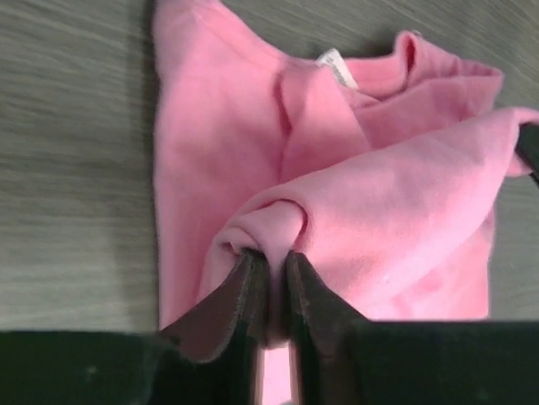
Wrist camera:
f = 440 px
How should I move, left or right, to get my gripper in line with the white label? It's right for the white label.
With a tolerance of 0.9 inches, is the gripper pointed at the pink cloth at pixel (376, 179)? no
In the direction the gripper is pointing, how far off is the pink cloth? Roughly 1.6 inches.
how much further forward from fingertips to the white label Approx. 4.8 inches.
